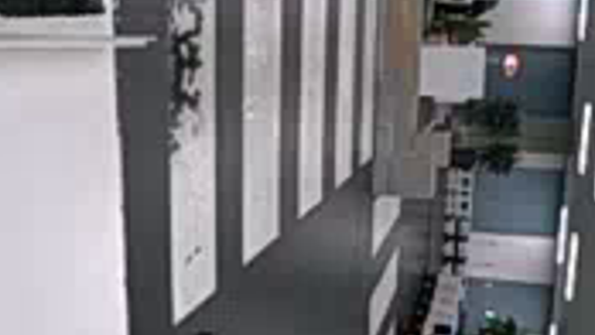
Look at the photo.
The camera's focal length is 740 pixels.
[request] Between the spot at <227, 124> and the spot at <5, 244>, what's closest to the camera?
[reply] the spot at <5, 244>
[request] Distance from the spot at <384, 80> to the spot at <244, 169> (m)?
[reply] ~3.75 metres
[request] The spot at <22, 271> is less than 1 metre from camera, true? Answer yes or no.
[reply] yes
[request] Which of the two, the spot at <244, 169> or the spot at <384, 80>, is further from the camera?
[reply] the spot at <384, 80>
